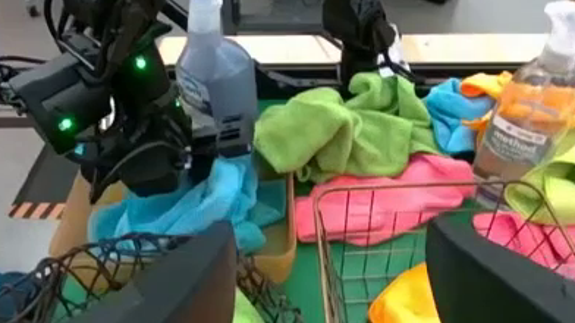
Could a parallel gripper set to 7 cm close around the bright green microfiber towel near (323, 138)? Return JSON.
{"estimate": false}
Guess how far the bright green microfiber towel near (323, 138) is from the lens. I need it in centimeters. No need to be exact. Return JSON.
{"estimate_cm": 54}
Not the pixel distance, the real one: how far is the bright green microfiber towel near (323, 138) from the blue towel near (176, 213) (centimeters)? No need to be exact. Return JSON.
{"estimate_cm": 18}
